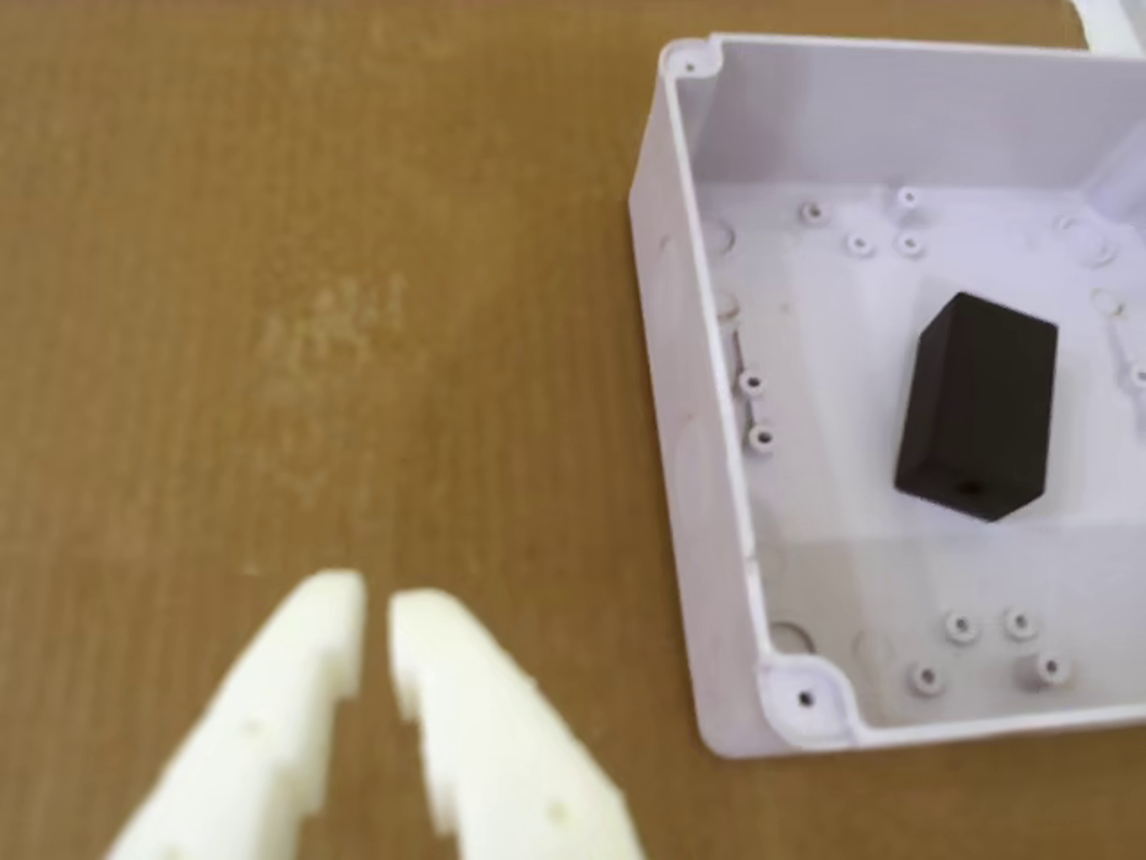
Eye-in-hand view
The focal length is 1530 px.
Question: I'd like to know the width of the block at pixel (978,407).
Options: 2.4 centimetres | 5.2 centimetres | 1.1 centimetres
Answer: 2.4 centimetres

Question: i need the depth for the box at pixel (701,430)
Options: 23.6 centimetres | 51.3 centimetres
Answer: 23.6 centimetres

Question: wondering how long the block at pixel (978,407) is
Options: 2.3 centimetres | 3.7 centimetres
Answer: 3.7 centimetres

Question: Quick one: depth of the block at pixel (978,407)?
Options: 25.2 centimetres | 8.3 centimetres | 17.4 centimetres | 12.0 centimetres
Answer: 25.2 centimetres

